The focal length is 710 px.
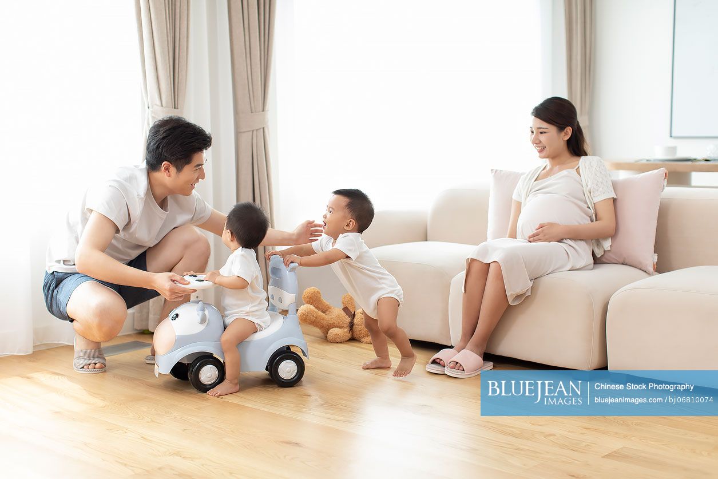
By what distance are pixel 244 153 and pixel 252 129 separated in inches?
5.2

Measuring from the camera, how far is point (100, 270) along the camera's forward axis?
2.38m

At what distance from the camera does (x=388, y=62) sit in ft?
14.1

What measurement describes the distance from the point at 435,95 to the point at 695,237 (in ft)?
7.18

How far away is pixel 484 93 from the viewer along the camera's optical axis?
4.96m

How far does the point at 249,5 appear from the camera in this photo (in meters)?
3.58

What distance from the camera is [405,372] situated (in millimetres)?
2576

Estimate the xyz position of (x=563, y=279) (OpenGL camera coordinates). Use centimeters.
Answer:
(74, -15, -259)

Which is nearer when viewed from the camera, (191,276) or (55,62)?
(191,276)

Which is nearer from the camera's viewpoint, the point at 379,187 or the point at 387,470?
the point at 387,470

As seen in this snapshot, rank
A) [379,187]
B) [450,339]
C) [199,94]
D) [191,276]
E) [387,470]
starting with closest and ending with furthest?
[387,470]
[191,276]
[450,339]
[199,94]
[379,187]

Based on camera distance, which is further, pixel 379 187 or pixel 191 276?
pixel 379 187

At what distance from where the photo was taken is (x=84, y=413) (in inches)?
86.7

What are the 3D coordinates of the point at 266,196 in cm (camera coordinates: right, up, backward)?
(-48, 23, -371)

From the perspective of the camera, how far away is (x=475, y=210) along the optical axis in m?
3.51

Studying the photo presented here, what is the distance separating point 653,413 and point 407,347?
2.82 ft

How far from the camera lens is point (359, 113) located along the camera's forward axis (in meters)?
4.16

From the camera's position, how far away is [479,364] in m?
2.61

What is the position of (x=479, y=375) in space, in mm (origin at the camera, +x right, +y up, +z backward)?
(439, -495, -2596)

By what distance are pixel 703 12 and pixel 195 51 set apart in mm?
3731

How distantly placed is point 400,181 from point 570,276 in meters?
1.93

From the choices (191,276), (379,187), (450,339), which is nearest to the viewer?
(191,276)

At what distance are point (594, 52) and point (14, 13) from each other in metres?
4.33
